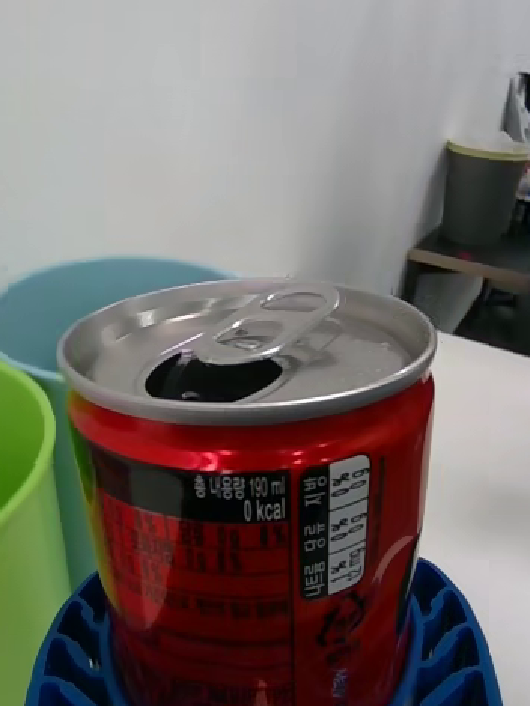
Of the point at (438, 63) and the point at (21, 360), the shallower in depth is the point at (21, 360).
Of the point at (520, 276) and the point at (470, 455), the shallower in depth is the point at (470, 455).
Of the point at (332, 0) and the point at (479, 140), the shallower in depth is the point at (332, 0).
The actual distance between the point at (470, 455) and the point at (332, 0) is close to 606 millimetres.
